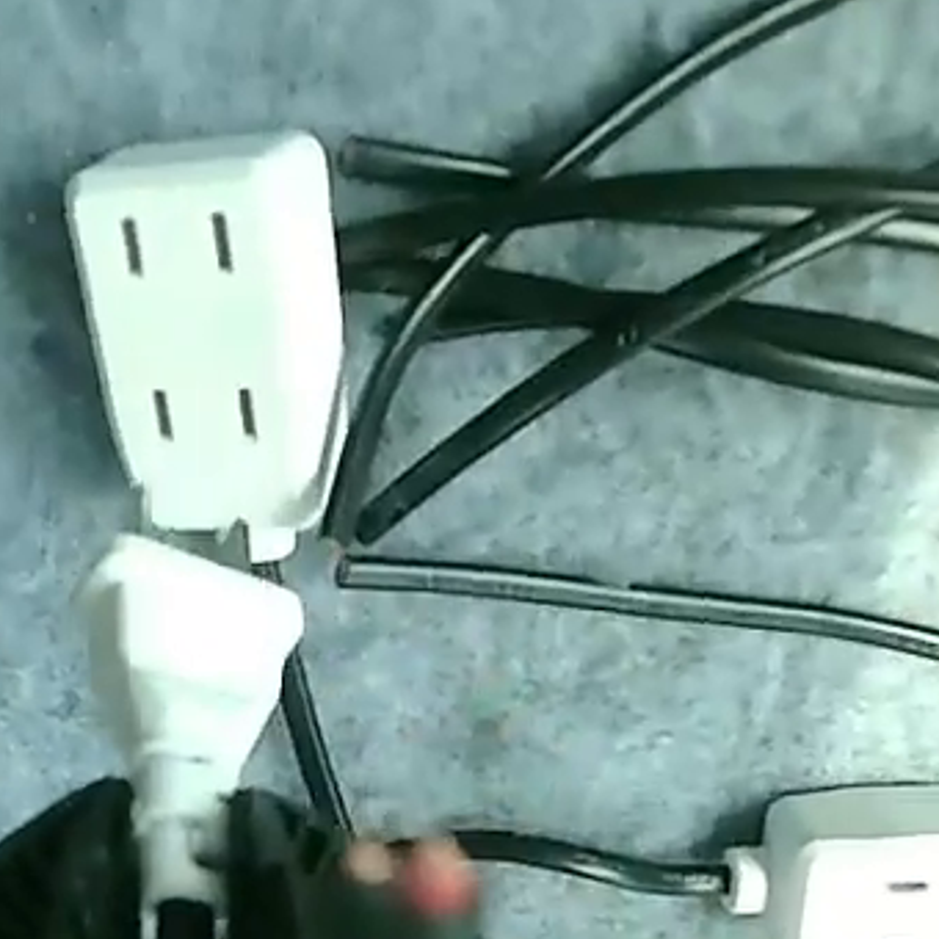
Prompt: What is the longest measurement of the outlet block at pixel (211, 321)? Tell me briefly.
Response: close to 0.050 m

Prompt: Width of the outlet block at pixel (211, 321) please. Answer in a sentence.
Response: That'd be about 0.032 m.

Prompt: Distance from the outlet block at pixel (211, 321) to the held plug at pixel (186, 647)? Answer in a sentence.
Response: I get 0.044 m.

